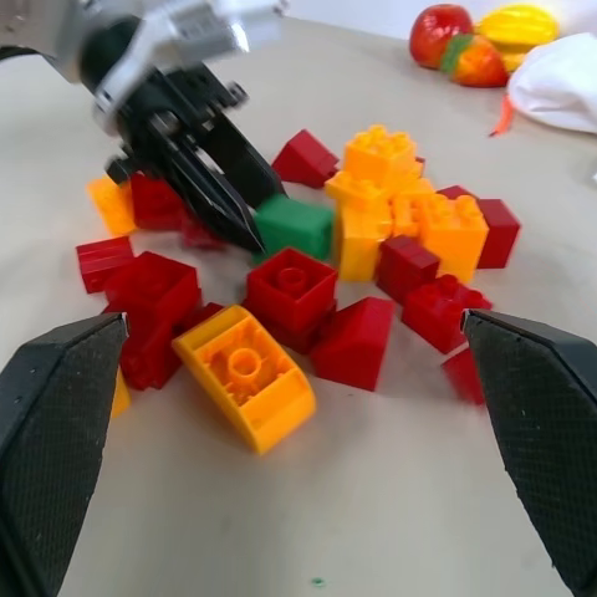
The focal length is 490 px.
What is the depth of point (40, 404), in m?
0.065
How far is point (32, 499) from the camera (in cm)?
6.2
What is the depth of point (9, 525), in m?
0.058
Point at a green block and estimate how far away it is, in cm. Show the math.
Location: (287, 223)
Opposite edges: (257, 227), (330, 230)
Apparent size = sqrt((330 - 257)**2 + (230 - 227)**2) = 73 px
Actual size ~ 4.1 cm
Distance = focal length * actual size / apparent size = 490 * 4.1 / 73 = 27.5 cm
